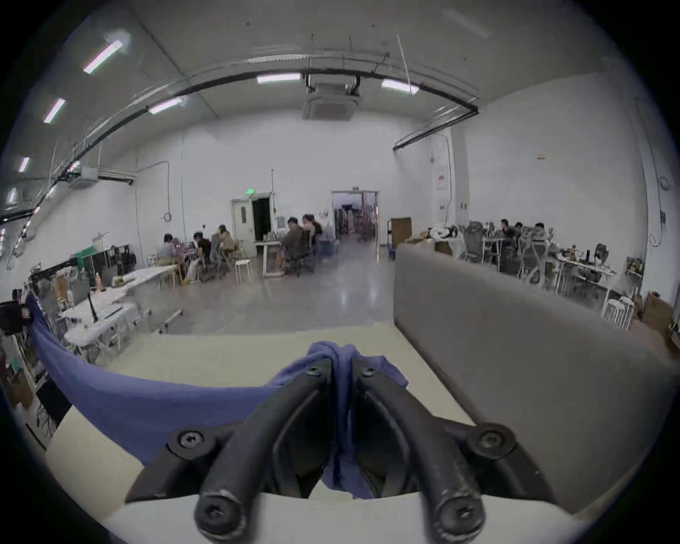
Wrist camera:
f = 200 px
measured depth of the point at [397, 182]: 6.85m.
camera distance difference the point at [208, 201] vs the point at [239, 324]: 3.48m.
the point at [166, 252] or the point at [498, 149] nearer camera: The point at [166, 252].
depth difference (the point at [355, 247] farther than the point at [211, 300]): 4.29m.
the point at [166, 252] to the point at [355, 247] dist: 5.91m.
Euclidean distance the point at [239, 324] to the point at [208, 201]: 5.69m.
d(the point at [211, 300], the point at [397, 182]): 6.97m.
